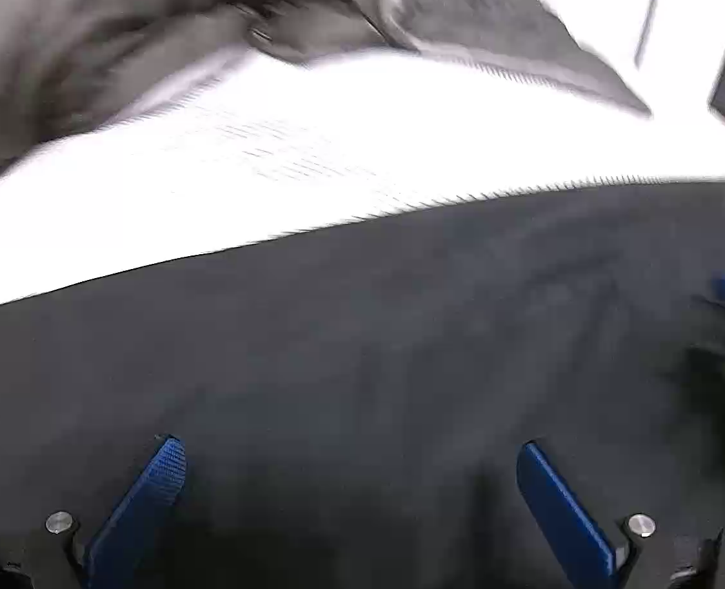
Is the spot at pixel <405, 51> more distant from the camera than 700 millimetres?
no

Where along the depth axis is the spot at pixel <141, 118>, counting from the camera? No need to be exact. Write numbers in words.
four hundred ten millimetres

Could you check if the spot at pixel <115, 86> is closer to the camera than 700 millimetres?
yes

